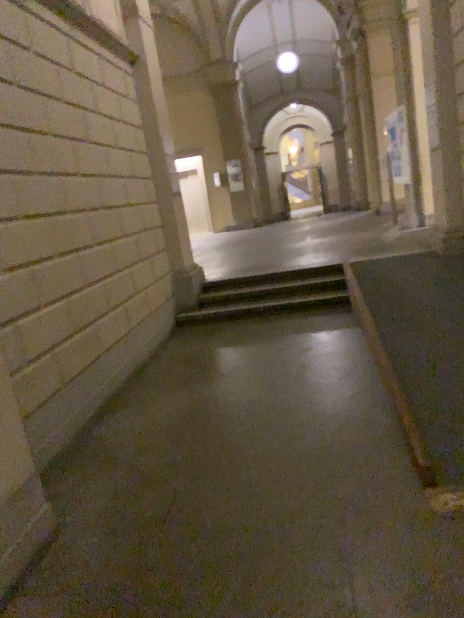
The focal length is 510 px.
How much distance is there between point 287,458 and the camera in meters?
2.69

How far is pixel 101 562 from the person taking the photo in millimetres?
2111

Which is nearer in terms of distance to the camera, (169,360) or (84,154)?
(84,154)

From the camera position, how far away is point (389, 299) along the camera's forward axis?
4.72 m

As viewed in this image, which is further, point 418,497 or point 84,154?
point 84,154

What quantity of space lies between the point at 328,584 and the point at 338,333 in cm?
310

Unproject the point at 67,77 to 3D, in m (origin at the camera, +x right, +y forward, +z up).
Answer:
(-1.28, 3.96, 1.76)

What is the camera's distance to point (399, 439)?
2.69m

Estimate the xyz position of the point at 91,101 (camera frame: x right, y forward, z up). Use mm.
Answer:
(-1202, 4375, 1738)

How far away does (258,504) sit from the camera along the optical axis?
232 cm

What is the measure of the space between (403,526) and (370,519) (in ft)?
0.45

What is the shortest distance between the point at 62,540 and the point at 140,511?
0.36 meters

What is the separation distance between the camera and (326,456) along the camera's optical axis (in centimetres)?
265

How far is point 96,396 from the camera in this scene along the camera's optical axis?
147 inches

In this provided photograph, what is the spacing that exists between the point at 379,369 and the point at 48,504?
7.19ft

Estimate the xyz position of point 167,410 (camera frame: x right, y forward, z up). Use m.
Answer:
(-0.45, 3.58, -0.77)

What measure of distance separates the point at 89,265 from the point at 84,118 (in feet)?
4.14

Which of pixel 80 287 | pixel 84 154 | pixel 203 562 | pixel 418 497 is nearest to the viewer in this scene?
pixel 203 562

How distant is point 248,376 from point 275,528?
6.23 feet

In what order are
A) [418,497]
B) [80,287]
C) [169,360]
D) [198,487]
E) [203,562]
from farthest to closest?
[169,360], [80,287], [198,487], [418,497], [203,562]

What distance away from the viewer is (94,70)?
455cm

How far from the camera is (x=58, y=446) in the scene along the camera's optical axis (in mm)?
3115

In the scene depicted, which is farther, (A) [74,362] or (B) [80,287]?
(B) [80,287]
